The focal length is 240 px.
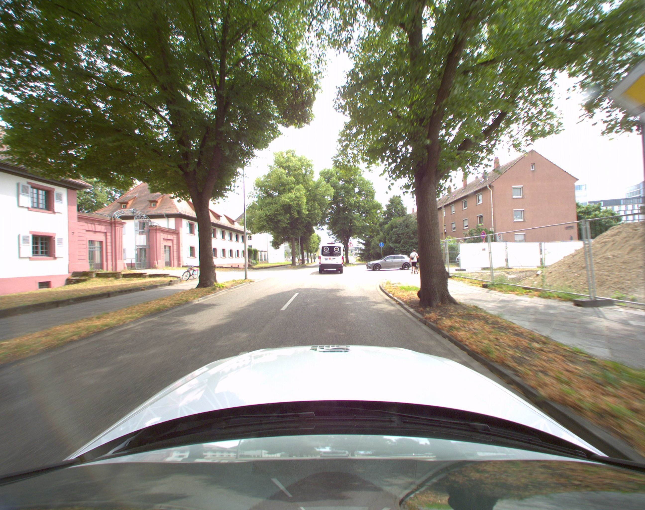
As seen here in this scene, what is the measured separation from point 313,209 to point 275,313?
29.3 metres

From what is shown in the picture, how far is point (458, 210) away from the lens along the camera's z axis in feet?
119

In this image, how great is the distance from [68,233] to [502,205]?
40.1 meters

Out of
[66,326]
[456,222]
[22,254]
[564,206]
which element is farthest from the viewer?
[456,222]

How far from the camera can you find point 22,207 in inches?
558

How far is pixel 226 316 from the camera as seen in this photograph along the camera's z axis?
6.35 metres

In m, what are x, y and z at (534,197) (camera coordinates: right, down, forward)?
(24.04, -6.47, 28.00)

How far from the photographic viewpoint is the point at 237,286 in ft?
40.6

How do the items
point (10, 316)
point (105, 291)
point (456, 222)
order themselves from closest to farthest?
point (10, 316), point (105, 291), point (456, 222)

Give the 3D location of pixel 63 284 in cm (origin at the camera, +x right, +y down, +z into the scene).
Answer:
(-1763, 203, 1615)

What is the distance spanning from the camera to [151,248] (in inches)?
980

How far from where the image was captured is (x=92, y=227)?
61.1ft

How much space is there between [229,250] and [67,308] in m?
36.1

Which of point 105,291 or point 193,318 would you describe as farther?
point 105,291

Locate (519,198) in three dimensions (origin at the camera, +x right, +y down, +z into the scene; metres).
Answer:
(22.34, -6.28, 28.04)

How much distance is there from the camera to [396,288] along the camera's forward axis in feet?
32.6

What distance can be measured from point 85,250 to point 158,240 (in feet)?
24.6

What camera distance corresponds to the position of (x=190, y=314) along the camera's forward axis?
669 centimetres

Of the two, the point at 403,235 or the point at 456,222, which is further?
the point at 456,222

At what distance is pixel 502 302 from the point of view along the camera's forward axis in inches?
256

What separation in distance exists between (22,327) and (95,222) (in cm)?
1766

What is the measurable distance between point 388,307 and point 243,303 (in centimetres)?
476

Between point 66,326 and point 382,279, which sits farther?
point 382,279
